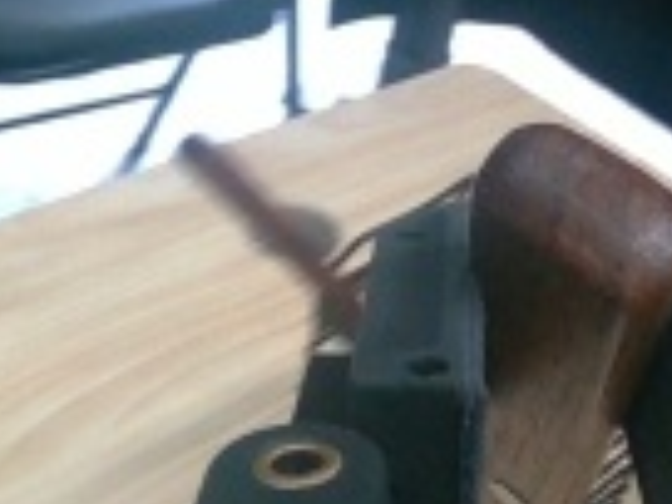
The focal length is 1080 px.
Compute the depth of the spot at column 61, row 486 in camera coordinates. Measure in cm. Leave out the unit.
42.6
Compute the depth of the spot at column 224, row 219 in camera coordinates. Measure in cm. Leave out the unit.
57.0
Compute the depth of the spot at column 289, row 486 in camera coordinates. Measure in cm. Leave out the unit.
7.0
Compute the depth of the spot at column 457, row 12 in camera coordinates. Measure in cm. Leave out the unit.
165.9
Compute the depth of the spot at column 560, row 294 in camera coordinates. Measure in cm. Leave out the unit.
9.0
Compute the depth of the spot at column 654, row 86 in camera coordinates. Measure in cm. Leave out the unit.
157.3
